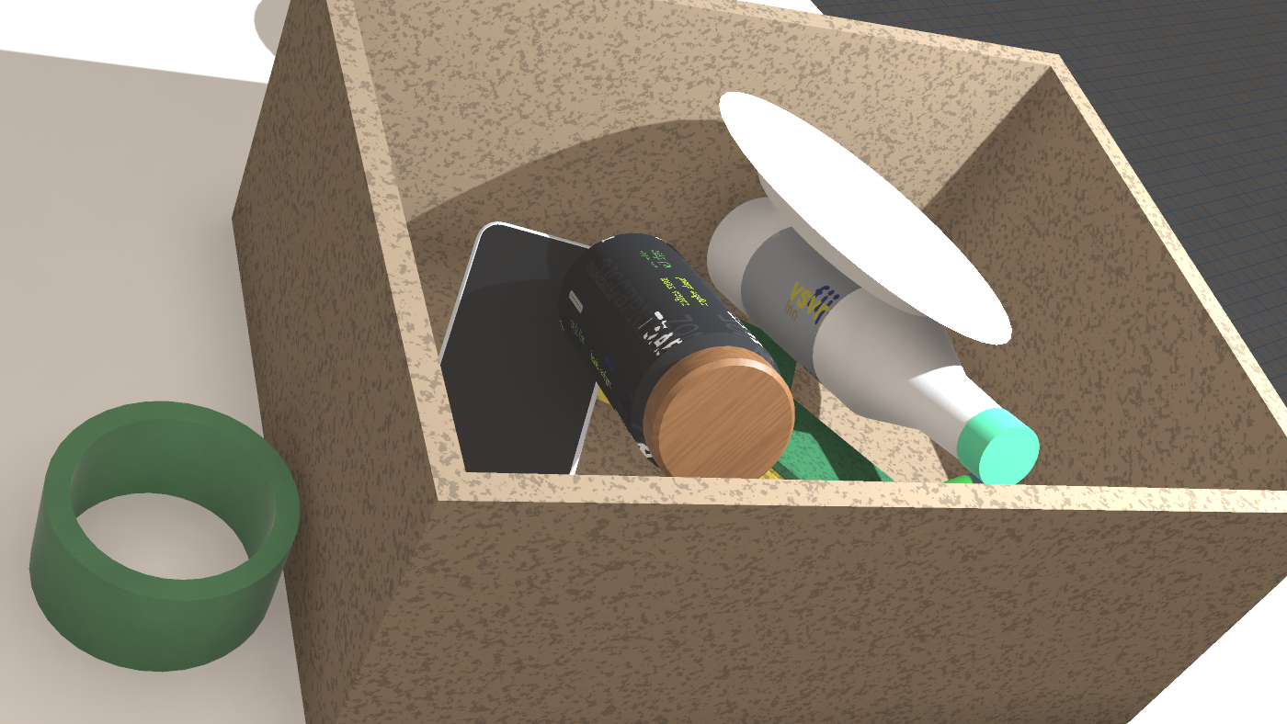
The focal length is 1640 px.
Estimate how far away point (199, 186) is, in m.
0.807
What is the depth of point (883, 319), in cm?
74.4
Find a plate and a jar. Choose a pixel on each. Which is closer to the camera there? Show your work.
Plate: at (862, 221), depth ~ 78.6 cm
Jar: at (675, 361), depth ~ 60.6 cm
Compare the depths: 60.6 < 78.6
Closer: jar
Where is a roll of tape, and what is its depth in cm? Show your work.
Pixel: (185, 469)
Edge pixels: (137, 670), (191, 404)
Size in the image = sqrt((191 - 137)**2 + (670 - 404)**2) = 271 px
True size ~ 10.5 cm
Distance from the camera = focal length * true size / size in the image = 1640 * 10.5 / 271 = 63.5 cm
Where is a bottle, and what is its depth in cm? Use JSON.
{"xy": [863, 344], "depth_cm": 74.3}
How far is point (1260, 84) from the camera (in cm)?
341.1
